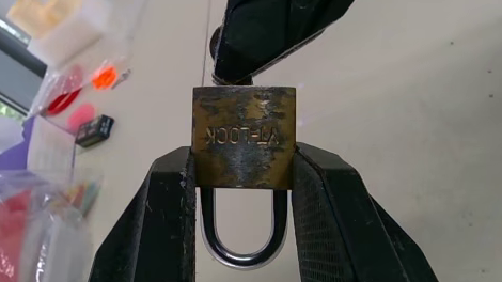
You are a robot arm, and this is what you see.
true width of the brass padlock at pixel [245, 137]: 1 in.
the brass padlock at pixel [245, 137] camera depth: 4 in.
